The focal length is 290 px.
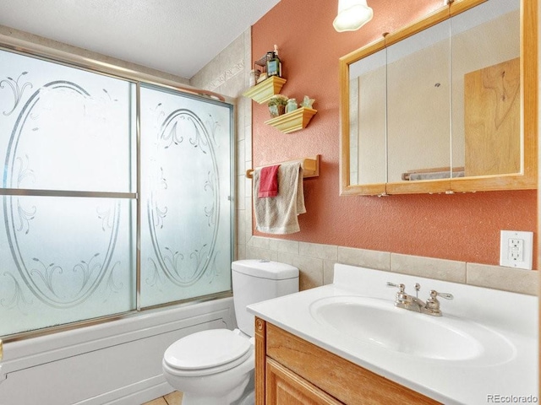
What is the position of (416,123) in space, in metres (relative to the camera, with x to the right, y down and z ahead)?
(0.56, -0.30, 1.12)

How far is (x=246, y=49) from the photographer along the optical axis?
2.17 m

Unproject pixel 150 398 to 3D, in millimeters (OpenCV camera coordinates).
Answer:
(-747, 1227, 1823)

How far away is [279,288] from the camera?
1558mm

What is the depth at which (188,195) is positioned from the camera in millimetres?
2043

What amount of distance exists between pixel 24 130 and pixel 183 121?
867mm

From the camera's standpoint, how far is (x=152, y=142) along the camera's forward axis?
1.90 metres

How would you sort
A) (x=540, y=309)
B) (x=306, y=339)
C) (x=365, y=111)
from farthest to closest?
(x=365, y=111) > (x=306, y=339) > (x=540, y=309)

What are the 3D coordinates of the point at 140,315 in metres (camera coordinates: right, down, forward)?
(-0.81, 0.70, 1.81)

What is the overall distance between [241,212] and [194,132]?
26.5 inches

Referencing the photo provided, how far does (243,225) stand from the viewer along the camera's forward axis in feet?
7.21

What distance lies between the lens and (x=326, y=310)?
43.9 inches

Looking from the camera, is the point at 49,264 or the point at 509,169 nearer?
the point at 509,169

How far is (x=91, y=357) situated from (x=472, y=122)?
2.14 meters

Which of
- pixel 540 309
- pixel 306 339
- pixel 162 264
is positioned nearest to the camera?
pixel 540 309

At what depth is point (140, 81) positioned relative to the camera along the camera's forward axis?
1.84 m

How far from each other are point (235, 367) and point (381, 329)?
27.7 inches

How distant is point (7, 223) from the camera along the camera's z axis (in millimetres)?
1464

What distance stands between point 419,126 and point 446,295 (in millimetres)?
620

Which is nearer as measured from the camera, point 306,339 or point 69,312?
point 306,339

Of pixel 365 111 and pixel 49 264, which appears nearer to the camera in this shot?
pixel 365 111

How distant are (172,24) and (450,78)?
1.91 metres

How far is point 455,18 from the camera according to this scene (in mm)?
1015
